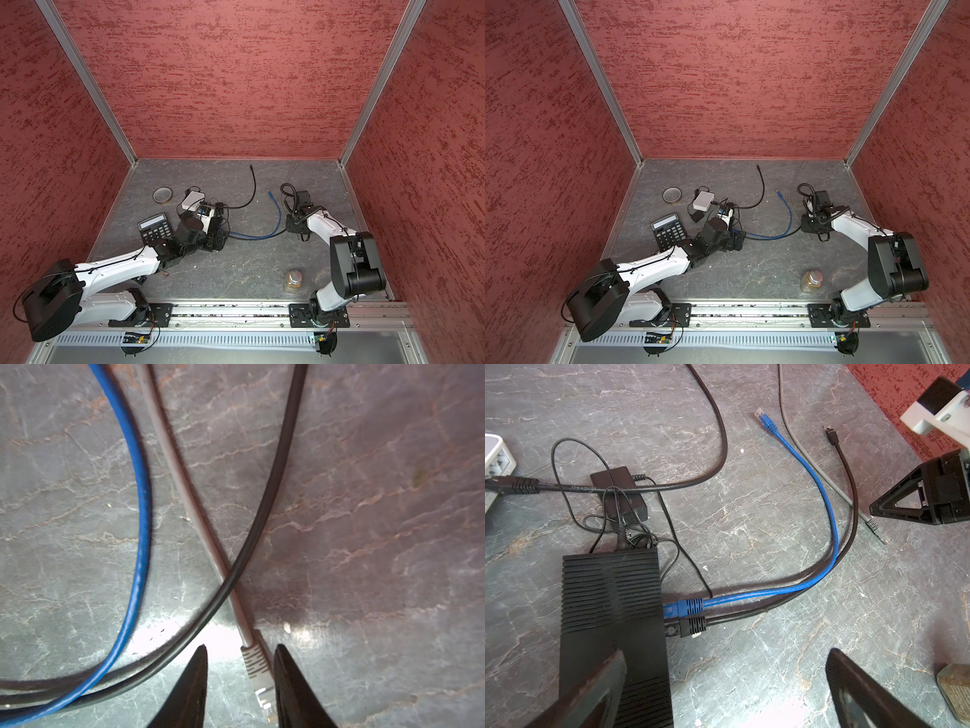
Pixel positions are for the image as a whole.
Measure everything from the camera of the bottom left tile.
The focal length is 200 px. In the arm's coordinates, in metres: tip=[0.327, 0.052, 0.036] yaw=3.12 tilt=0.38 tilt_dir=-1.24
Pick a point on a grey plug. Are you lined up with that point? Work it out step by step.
Grey plug: pixel (257, 671)
Going straight down, the gripper lands at: (241, 629)
Gap right in the picture ≈ 0.010 m
Gap up in the picture ≈ -0.024 m
Picture right, in the arm's axes = (cos(yaw), sin(yaw)) = (cos(3.12), sin(3.12)) = (-1.000, 0.022)
Picture up, in the arm's axes = (-sin(yaw), cos(yaw)) = (-0.022, -1.000)
Move = gap right * picture right + gap up * picture up = 0.010 * (-1.000, 0.022) + (-0.024) * (-0.022, -1.000) = (-0.009, 0.024) m
Goal = tip + move = (0.327, 0.052) + (-0.009, 0.024) = (0.318, 0.076) m
Length of the move = sqrt((-0.009)^2 + 0.024^2) = 0.026 m
Lined up (within 0.02 m)? 0.026 >= 0.02, so no
